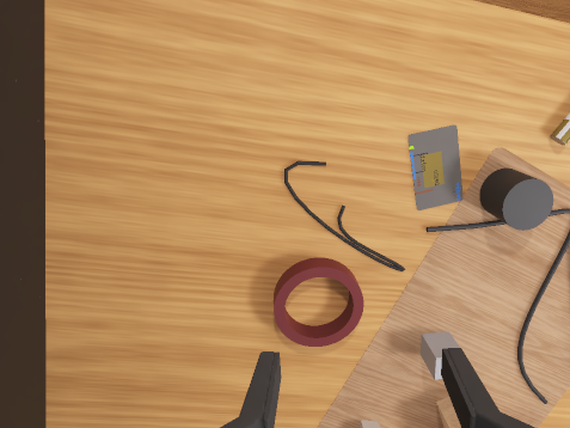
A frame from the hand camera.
the spot at (518, 71)/the block at (434, 350) closer to camera:
spot at (518, 71)
the spot at (510, 105) camera range (mm):
424
distant one of the spot at (29, 104), the spot at (191, 360):
spot at (191, 360)
lens-to-cylinder at (516, 199) distance (mm):
407
